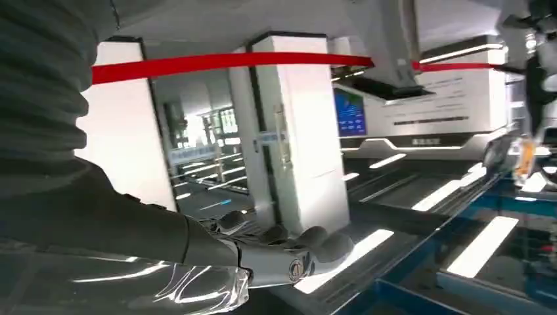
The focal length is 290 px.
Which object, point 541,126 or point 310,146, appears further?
point 310,146

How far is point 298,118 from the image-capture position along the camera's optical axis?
351.9cm

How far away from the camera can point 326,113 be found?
387.0 cm

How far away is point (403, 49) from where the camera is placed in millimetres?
1350

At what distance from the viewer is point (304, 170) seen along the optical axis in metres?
3.585

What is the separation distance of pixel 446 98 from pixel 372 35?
6.525 meters

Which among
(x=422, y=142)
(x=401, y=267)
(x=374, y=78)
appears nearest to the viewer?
(x=374, y=78)

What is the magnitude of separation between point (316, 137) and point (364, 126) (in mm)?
5543

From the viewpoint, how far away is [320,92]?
3806 mm

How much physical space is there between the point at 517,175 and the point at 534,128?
0.361 meters

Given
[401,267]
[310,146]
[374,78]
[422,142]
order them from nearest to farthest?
[374,78]
[401,267]
[310,146]
[422,142]

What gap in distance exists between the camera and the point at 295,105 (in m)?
3.503

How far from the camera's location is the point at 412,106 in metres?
7.430

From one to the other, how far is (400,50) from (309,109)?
232.6cm

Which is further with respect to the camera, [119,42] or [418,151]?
[418,151]

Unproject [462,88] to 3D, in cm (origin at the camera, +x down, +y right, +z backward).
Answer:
(-161.8, 417.6, -643.0)

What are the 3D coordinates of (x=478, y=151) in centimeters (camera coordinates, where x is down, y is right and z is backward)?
(-19.4, 452.2, -638.8)

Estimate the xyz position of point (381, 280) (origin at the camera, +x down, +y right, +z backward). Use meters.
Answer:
(0.991, 0.845, -2.319)

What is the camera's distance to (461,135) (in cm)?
661.7

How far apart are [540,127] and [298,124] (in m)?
2.345

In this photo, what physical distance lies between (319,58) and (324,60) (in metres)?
0.028

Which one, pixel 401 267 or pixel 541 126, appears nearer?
pixel 541 126

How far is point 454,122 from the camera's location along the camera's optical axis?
6.702 metres
